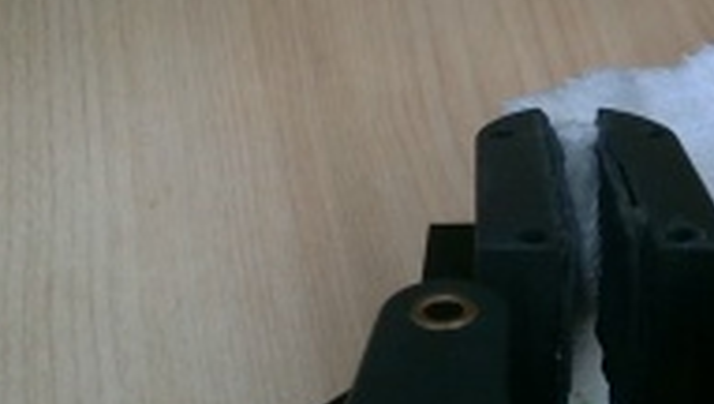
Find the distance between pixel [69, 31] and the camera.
162 millimetres
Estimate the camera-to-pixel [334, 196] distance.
148 millimetres
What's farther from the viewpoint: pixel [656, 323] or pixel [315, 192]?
pixel [315, 192]
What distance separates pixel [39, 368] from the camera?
138 millimetres
